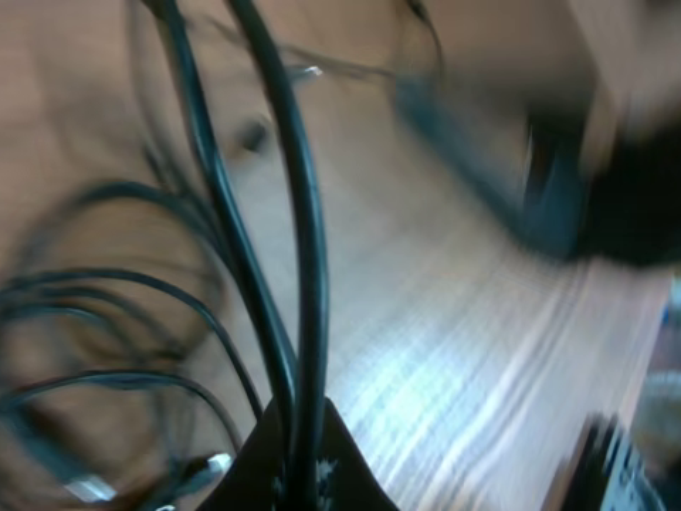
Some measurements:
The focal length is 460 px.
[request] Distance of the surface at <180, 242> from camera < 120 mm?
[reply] No
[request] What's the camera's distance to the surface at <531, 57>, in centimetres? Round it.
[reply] 49 cm
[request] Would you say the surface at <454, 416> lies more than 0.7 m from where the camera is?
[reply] No
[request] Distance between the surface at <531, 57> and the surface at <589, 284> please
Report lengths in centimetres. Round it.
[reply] 24 cm
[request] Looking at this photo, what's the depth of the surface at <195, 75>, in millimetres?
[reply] 231 mm
